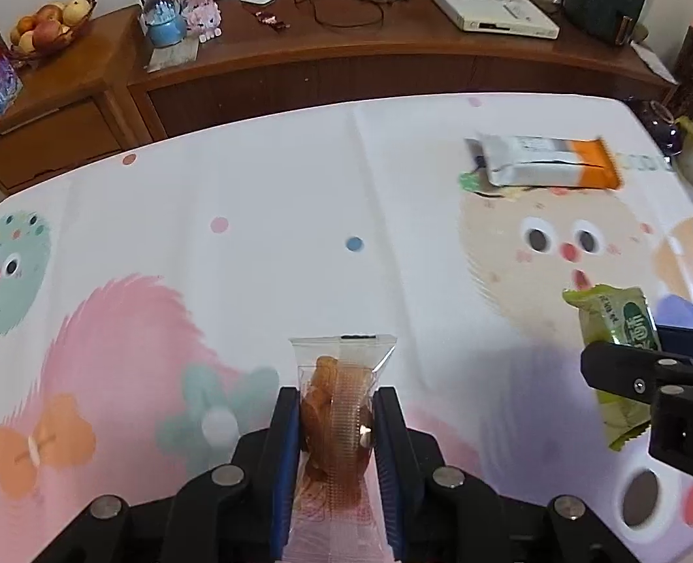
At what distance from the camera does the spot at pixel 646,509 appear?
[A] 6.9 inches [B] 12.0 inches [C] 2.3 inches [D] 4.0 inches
A
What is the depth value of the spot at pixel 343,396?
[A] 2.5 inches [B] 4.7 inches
B
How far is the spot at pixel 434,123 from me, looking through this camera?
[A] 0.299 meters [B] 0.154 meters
A
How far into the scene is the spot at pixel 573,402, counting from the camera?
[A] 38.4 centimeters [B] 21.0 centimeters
B
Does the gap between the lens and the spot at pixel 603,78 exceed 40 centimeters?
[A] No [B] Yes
B
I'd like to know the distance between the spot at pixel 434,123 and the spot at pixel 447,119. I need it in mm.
13 millimeters
